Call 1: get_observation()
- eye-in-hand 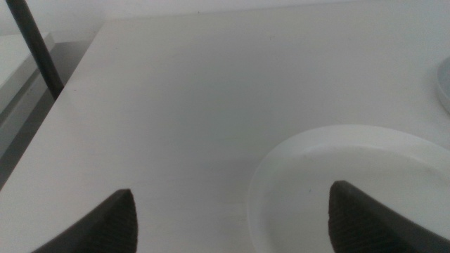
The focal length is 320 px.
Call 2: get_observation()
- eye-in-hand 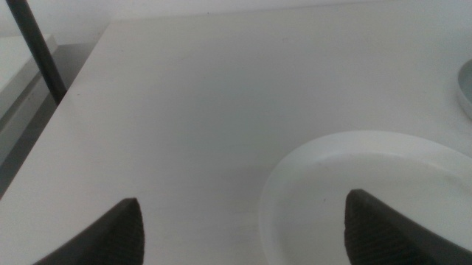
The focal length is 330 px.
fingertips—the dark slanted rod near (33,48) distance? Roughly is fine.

Roughly 14 inches

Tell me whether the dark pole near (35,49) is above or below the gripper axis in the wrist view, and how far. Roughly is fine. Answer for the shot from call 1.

1 inch up

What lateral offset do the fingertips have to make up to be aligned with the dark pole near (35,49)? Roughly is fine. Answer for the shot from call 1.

9 inches left

